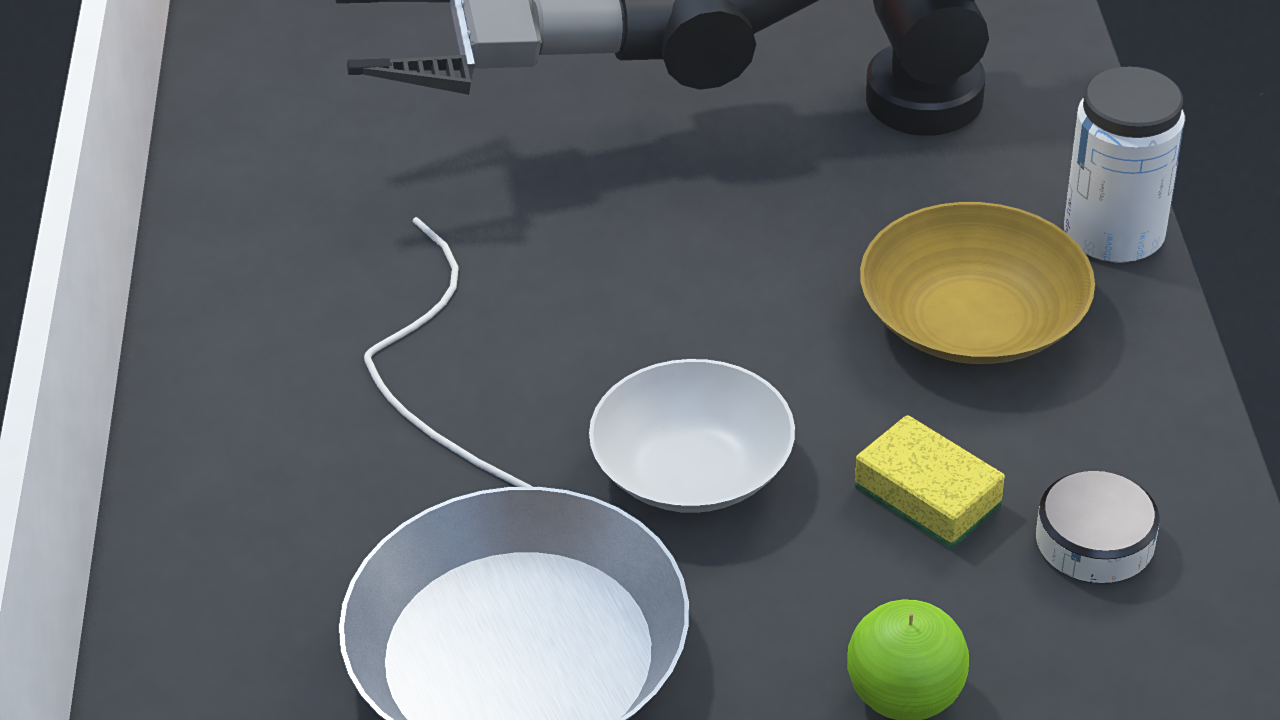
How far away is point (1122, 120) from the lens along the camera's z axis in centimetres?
179.7

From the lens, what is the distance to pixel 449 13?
2180 millimetres

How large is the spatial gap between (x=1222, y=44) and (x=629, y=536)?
2.28 metres

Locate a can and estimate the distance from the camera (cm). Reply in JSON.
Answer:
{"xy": [1097, 527], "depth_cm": 163.9}

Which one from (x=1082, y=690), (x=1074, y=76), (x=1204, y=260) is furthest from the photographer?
(x=1204, y=260)

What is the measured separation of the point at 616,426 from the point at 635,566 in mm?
139

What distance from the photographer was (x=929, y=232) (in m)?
1.89

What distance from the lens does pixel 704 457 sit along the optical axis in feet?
5.72

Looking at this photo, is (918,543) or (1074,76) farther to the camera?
(1074,76)

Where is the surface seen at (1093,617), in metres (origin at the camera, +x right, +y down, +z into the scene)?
(0.319, 0.181, 1.625)

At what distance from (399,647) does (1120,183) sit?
0.68 meters

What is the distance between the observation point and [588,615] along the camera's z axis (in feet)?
5.37

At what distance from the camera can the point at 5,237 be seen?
3392mm

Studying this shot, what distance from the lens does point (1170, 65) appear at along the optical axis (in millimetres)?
3603

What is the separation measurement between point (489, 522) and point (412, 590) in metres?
0.07

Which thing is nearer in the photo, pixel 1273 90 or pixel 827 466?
pixel 827 466

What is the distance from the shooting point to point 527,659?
160.8cm

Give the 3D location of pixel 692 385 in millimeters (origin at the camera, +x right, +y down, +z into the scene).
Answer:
(40, 20, 1769)
